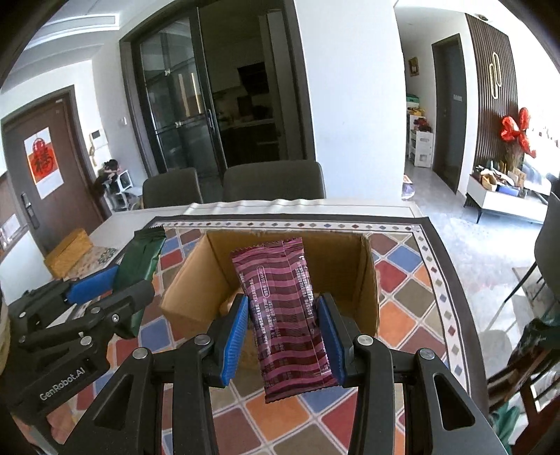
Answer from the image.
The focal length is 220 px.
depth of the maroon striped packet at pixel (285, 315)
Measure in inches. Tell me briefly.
Looking through the camera, the maroon striped packet at pixel (285, 315) is about 4.4 inches away.

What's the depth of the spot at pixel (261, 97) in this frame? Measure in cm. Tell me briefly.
The distance from the camera to the spot at pixel (261, 97) is 287.8 centimetres.

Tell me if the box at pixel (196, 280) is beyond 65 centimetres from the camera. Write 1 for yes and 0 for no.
0

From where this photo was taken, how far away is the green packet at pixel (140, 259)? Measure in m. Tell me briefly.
The green packet at pixel (140, 259) sits 0.139 metres from the camera.

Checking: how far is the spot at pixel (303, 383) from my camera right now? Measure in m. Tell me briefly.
Looking through the camera, the spot at pixel (303, 383) is about 0.096 metres away.

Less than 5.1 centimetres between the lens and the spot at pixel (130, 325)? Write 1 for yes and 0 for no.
0

